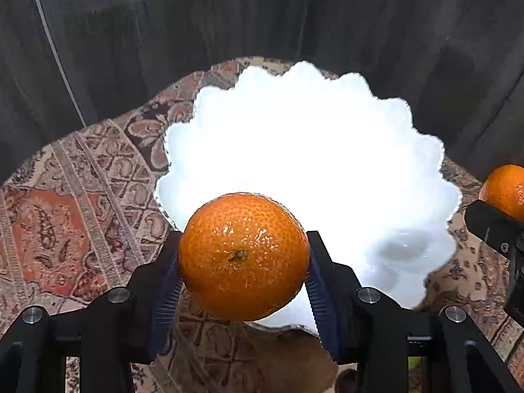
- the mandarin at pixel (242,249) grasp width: 4.3 cm
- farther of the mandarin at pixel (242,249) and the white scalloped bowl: The white scalloped bowl
